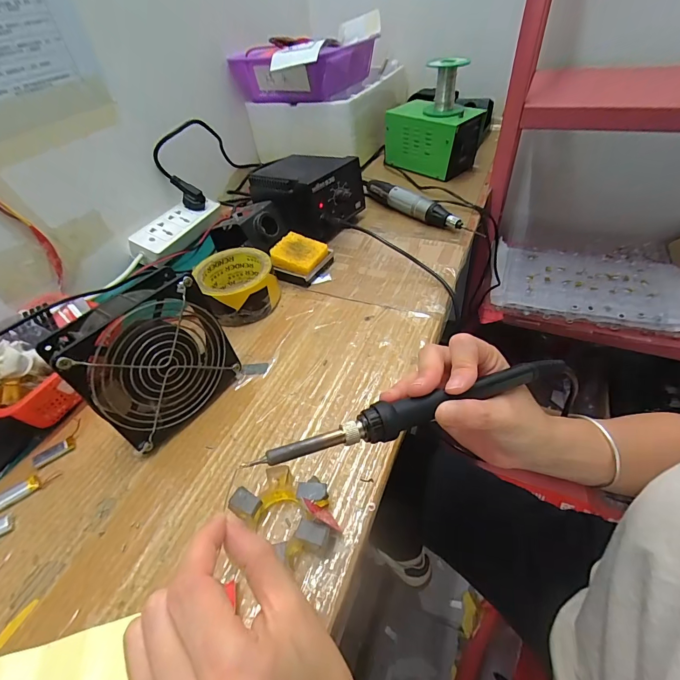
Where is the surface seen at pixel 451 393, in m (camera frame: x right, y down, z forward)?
(0.065, 0.031, 0.212)

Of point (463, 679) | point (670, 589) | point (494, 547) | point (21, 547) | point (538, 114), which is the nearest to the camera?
point (670, 589)

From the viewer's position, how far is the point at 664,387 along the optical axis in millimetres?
898

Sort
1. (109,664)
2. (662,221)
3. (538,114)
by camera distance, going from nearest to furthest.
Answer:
(109,664) → (538,114) → (662,221)

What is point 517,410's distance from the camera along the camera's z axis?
0.230 meters

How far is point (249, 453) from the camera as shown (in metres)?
0.320

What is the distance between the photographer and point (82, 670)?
0.748ft

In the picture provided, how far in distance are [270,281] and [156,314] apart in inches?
6.25

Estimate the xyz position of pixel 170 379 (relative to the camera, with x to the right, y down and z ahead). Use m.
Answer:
(-0.147, 0.034, 0.317)

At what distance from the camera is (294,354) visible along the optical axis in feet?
1.299

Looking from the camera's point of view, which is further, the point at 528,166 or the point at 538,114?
the point at 528,166

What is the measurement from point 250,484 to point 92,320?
180mm

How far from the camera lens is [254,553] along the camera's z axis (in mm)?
169

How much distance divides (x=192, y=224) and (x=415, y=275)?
36.3 centimetres

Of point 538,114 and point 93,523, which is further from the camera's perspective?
point 538,114

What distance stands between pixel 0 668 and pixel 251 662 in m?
0.227

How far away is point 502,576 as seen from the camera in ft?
1.503

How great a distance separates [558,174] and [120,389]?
3.050 ft

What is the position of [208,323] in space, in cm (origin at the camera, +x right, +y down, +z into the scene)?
(-11.9, -1.5, 33.2)

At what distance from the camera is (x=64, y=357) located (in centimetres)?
25.1

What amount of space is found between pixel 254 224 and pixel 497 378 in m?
0.374

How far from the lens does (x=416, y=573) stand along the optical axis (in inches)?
27.74

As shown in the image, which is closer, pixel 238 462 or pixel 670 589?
pixel 670 589
